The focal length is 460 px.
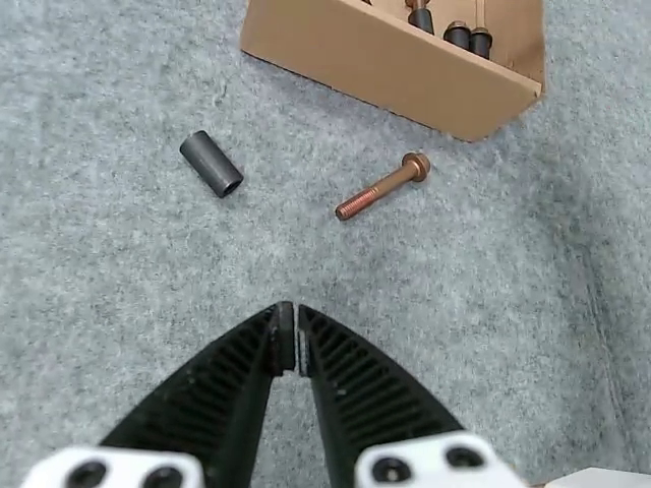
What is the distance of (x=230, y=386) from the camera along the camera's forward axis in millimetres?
101

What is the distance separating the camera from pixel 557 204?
33.8 centimetres

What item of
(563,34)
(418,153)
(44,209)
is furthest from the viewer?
(563,34)

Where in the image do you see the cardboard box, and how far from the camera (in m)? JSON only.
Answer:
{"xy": [387, 72], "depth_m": 0.276}

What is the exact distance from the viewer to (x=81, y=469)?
0.073 metres

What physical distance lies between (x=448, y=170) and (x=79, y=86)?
23.3cm

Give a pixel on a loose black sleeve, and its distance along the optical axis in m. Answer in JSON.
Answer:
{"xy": [212, 163], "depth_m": 0.244}

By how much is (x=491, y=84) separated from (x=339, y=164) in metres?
0.100

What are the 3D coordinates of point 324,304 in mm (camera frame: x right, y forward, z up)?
(7, 250, -36)

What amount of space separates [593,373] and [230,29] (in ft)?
1.042

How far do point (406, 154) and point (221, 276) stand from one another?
0.496ft

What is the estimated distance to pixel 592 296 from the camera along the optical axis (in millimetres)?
315

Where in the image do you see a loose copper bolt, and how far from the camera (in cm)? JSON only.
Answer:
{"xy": [383, 188], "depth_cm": 27.5}

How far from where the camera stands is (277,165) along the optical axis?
0.274 meters

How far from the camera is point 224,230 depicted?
24.5 centimetres

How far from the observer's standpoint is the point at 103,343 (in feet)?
0.683

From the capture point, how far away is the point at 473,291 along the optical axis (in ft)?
0.934

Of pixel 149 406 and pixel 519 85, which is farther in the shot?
pixel 519 85

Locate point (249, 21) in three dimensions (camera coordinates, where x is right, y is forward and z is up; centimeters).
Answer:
(-3.5, 25.9, 12.0)

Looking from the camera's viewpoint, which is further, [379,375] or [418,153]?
[418,153]
